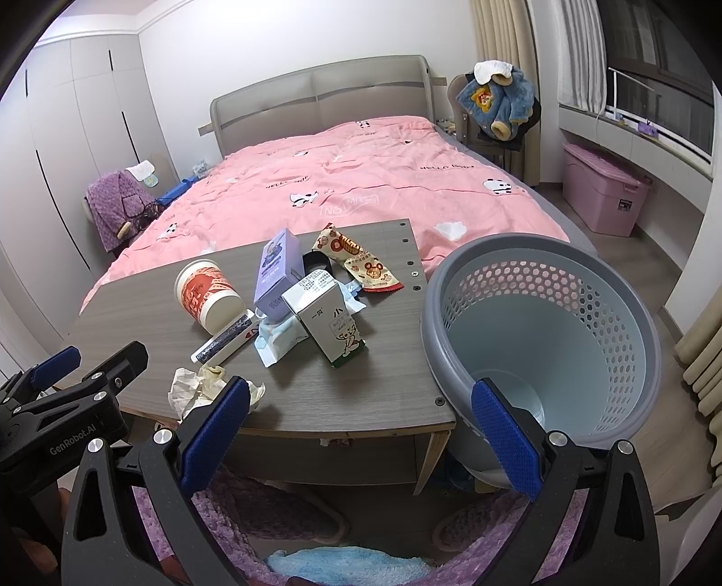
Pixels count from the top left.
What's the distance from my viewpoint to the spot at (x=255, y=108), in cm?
Close to 179.6cm.
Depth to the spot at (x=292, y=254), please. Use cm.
That's 29.9cm.
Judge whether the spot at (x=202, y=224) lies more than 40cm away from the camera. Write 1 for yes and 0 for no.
1
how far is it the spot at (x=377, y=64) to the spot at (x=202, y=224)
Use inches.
roughly 77.8in
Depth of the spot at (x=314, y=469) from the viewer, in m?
The depth is 0.461m.
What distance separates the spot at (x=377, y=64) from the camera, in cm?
About 162.3cm.
